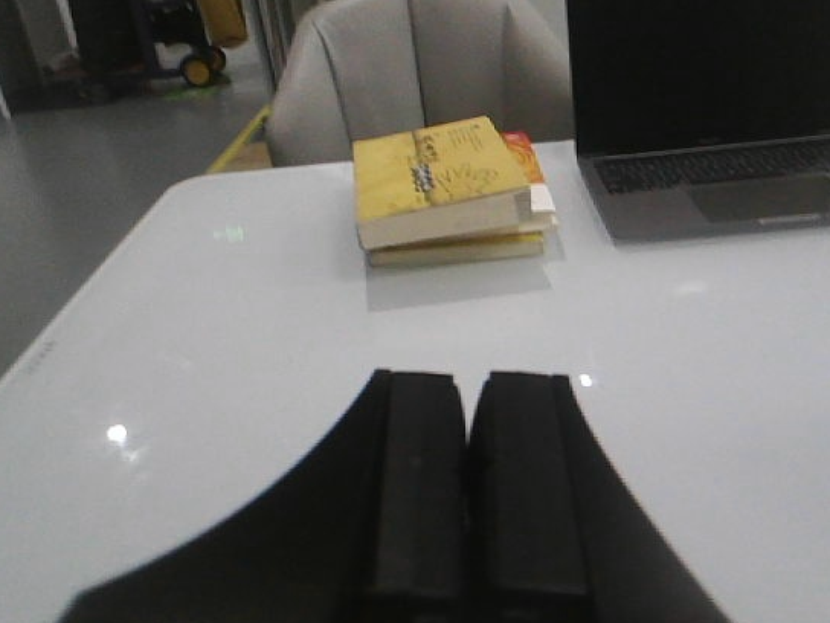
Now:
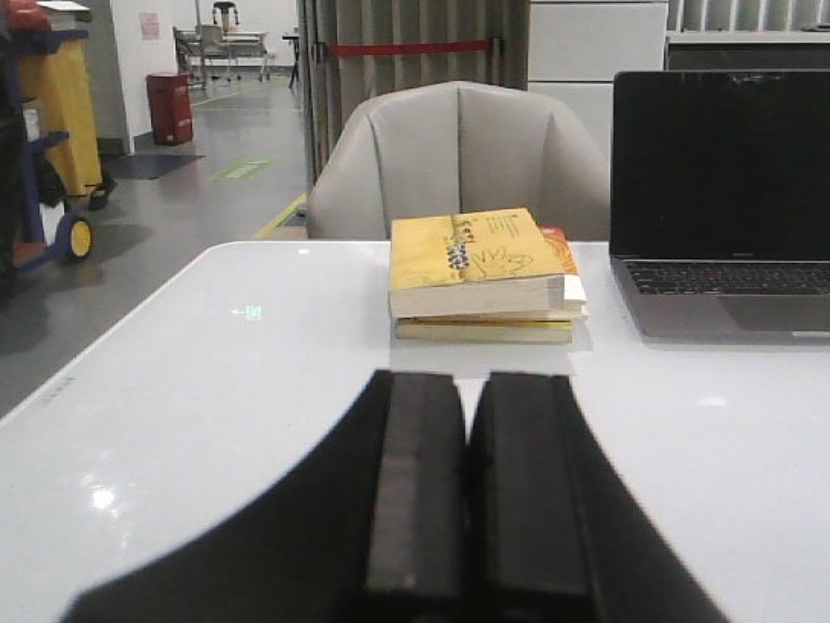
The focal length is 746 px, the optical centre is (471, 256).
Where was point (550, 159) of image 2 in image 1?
[509, 55]
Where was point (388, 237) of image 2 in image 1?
[351, 158]
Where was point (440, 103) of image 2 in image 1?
[389, 5]
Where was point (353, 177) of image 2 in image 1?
[309, 95]
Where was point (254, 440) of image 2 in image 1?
[241, 388]
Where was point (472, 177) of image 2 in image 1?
[432, 82]
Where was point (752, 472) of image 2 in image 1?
[724, 368]
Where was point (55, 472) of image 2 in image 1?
[51, 442]
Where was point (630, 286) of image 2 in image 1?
[599, 187]
